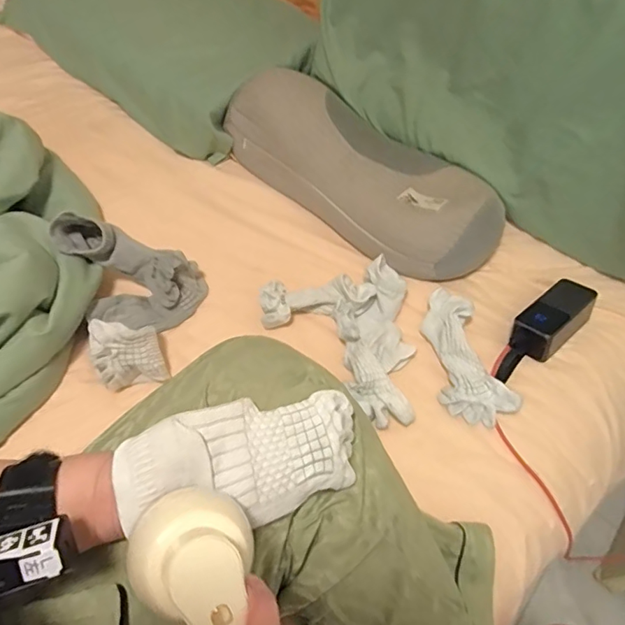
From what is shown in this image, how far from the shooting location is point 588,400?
61.9cm

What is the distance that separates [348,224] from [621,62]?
389 millimetres

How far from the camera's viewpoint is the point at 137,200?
81.6 centimetres

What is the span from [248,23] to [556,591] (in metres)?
1.23

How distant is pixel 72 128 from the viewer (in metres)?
0.89

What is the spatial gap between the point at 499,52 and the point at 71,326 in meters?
0.68

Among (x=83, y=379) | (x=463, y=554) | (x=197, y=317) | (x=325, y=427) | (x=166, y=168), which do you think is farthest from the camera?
(x=166, y=168)

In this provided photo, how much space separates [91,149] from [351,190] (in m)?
0.48

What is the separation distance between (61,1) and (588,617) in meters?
1.57

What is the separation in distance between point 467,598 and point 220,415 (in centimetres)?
33.0

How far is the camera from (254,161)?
0.83 metres

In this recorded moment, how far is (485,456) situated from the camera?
1.919ft

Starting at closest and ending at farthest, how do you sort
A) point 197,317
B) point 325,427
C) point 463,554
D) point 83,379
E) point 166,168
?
point 325,427 < point 463,554 < point 83,379 < point 197,317 < point 166,168

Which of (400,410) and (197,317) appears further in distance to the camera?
(197,317)

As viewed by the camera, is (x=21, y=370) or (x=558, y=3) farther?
(x=558, y=3)

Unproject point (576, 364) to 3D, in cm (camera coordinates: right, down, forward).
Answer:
(34.7, 6.9, 65.1)

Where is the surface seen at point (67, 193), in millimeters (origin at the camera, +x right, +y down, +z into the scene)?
(-375, -182, 757)

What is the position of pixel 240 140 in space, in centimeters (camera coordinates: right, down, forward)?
(-12.1, -28.8, 82.9)

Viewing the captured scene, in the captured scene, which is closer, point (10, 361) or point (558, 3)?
point (10, 361)

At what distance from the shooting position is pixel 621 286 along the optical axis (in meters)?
0.72

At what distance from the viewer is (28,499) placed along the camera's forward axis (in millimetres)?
326

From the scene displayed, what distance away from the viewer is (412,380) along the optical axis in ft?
2.07

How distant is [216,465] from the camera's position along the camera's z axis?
14.09 inches
